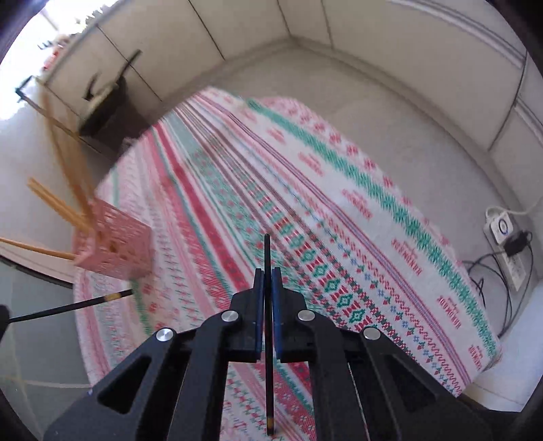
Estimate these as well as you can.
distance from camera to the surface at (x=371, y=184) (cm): 18.7
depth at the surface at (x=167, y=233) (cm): 25.5
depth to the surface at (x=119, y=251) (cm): 20.0
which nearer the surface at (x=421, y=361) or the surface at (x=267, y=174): surface at (x=421, y=361)
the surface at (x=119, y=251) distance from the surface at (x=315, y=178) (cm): 23.9
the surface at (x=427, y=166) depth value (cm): 42.1
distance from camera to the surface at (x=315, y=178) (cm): 21.5
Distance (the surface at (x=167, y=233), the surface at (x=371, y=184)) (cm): 25.1
